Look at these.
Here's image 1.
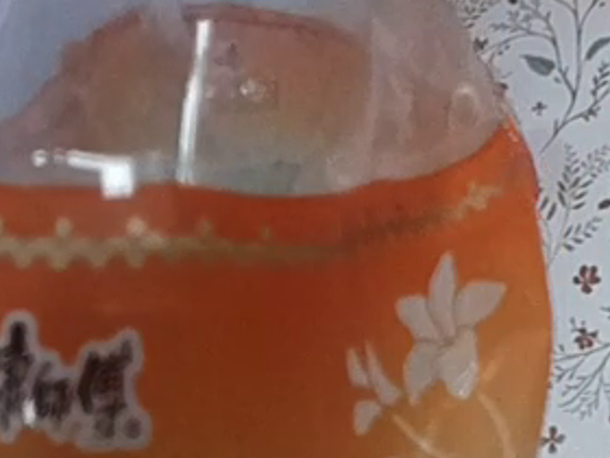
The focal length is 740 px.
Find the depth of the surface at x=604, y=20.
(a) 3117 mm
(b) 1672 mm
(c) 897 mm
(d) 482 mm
(d)
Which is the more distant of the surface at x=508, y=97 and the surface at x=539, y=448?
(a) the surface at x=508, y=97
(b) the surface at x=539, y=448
(a)
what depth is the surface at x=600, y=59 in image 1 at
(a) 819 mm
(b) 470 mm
(b)
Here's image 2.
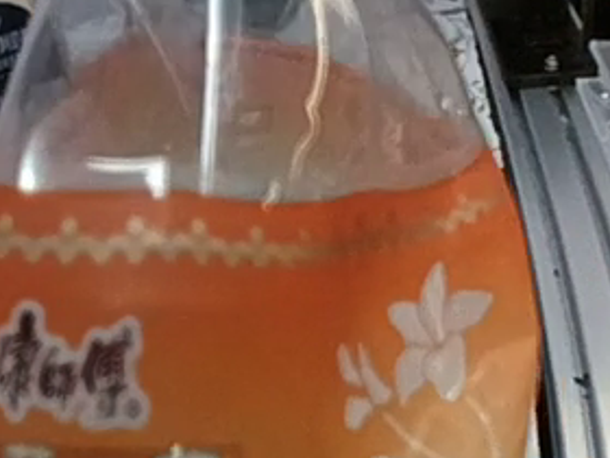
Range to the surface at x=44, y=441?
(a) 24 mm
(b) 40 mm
(b)
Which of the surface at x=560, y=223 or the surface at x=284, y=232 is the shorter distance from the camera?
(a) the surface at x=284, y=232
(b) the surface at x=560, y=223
(a)
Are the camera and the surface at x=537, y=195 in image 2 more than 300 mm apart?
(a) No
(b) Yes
(b)
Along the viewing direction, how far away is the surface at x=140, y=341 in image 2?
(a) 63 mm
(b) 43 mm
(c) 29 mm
(b)
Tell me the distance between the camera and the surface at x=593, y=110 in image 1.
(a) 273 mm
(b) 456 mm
(b)
